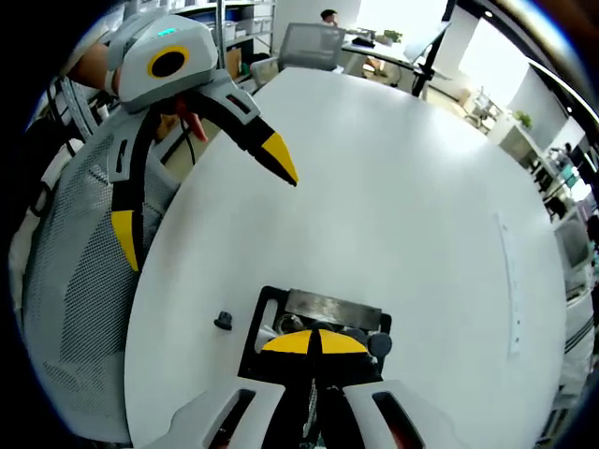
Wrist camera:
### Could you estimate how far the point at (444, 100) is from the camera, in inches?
98.7 inches

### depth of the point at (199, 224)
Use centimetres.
22.0 centimetres

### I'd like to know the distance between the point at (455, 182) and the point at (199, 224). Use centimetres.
44.1 centimetres

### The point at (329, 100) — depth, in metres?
0.378 metres

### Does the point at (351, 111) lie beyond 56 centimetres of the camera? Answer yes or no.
no

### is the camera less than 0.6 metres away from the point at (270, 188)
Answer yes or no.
yes

